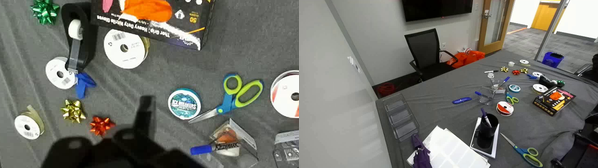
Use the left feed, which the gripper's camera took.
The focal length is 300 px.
[request] Please report the distance between the lens and the spot at pixel x=31, y=52. (Unit: centimeters) Digits only.
[reply] 85.8
[request] please estimate depth for the spot at pixel x=3, y=12
(Unit: centimeters) Digits only.
[reply] 83.1
[request] Say the depth of the spot at pixel x=103, y=73. (Unit: centimeters) Digits only.
[reply] 79.6
